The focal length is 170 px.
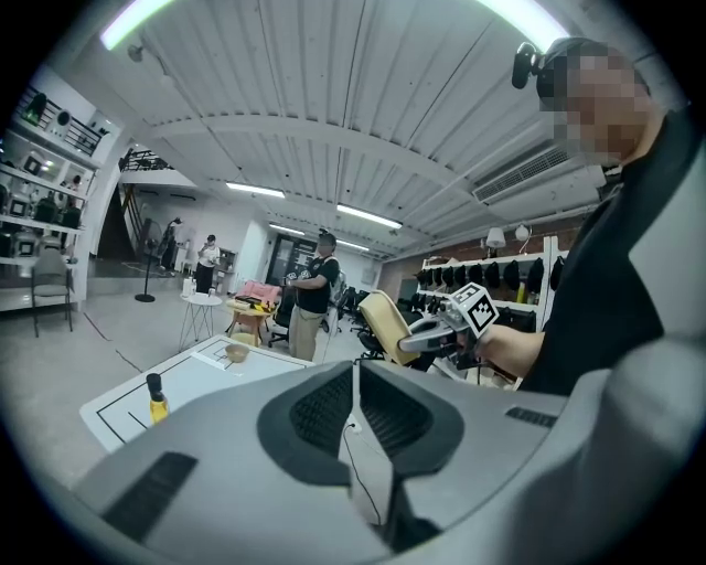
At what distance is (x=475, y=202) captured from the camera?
1800 mm

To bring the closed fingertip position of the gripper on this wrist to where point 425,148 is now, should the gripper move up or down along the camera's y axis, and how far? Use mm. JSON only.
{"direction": "up", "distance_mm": 1553}

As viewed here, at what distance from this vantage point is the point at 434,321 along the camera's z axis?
0.320 meters

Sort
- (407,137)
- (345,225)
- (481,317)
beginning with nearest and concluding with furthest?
(481,317), (407,137), (345,225)

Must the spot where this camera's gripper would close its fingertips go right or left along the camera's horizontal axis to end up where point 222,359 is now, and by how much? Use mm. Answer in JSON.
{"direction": "left", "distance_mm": 614}

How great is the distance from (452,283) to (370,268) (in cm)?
346.5

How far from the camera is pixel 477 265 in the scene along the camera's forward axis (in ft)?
5.161

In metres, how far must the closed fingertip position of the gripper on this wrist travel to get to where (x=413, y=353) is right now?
0.241

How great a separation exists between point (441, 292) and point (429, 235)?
2109 millimetres

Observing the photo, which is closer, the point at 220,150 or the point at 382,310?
the point at 382,310

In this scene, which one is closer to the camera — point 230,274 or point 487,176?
point 487,176

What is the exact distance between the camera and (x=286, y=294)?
2748 millimetres

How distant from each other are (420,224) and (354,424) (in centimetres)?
366.4

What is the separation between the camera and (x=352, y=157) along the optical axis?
1.957 m

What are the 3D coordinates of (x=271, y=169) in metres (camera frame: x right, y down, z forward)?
(-1.470, -2.001, 2.485)

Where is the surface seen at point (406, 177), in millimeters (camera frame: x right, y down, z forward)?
(743, -1467, 2076)

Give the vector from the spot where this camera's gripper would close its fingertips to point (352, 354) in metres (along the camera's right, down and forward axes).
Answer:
(-0.035, 1.312, 2.799)

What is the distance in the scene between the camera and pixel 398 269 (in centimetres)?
512.3

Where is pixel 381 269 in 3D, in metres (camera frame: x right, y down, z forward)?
(0.911, -0.365, 5.509)

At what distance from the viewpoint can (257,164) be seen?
2.376m

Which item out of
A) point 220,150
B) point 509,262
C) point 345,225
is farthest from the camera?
point 345,225

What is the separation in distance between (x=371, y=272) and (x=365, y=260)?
40.0 cm

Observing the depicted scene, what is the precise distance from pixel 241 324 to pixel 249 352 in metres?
2.534

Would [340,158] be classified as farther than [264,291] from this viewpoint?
No

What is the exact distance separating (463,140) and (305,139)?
1882 millimetres

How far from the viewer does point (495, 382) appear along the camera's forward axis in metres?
1.134

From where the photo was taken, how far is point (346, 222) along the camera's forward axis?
14.295 feet
